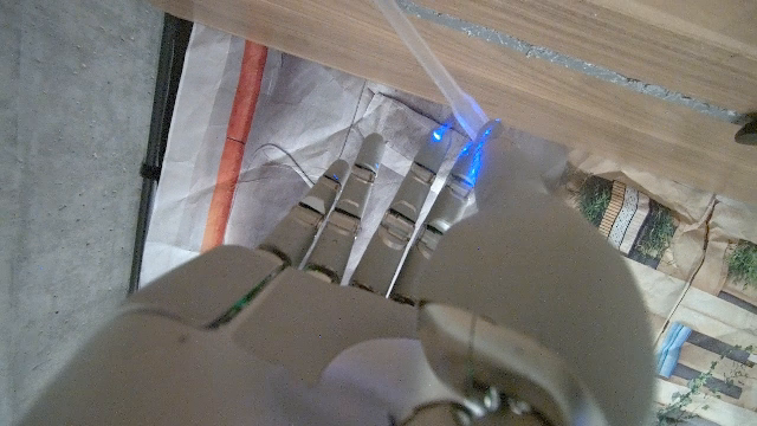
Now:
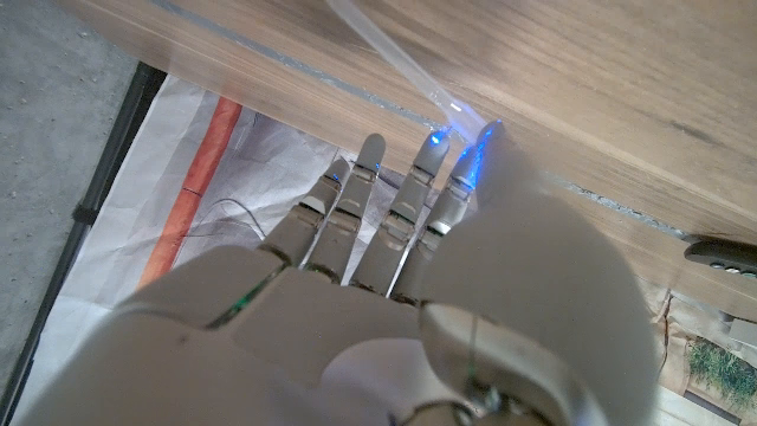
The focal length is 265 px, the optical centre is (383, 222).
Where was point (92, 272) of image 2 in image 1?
[167, 220]
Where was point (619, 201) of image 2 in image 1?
[667, 86]
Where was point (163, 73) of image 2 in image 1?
[189, 23]
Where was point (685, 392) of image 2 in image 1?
[720, 292]
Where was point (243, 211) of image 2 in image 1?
[283, 154]
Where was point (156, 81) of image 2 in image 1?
[185, 30]
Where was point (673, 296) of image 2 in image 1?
[719, 201]
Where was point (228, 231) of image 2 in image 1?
[273, 174]
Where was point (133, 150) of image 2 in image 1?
[178, 106]
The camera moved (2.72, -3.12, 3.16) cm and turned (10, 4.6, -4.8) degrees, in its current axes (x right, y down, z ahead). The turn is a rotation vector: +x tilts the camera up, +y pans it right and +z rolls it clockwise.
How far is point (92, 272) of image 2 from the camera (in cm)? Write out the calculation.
Match in image 1: (167, 220)
Lens distortion: small
With the camera's turn undone = (167, 220) rotated by (-10, -4.6, 4.8) degrees = (126, 248)
Shift in x = 126 − 92 = 34 px
Pixels from centre = 126 − 383 = -257 px
Depth = (focal length × move right − pixels from centre × move ahead) ÷ shift = (265 × 2.72 − (-257) × 3.16) ÷ 34 = (720.8 − (-812.12)) ÷ 34 = 1532.92 ÷ 34 = 45.1 cm
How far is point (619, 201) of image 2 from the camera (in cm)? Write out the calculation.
Match in image 1: (667, 86)
Lens distortion: small, but non-square pixels can throw off triangulation
Estimated depth ≈ 25.6 cm
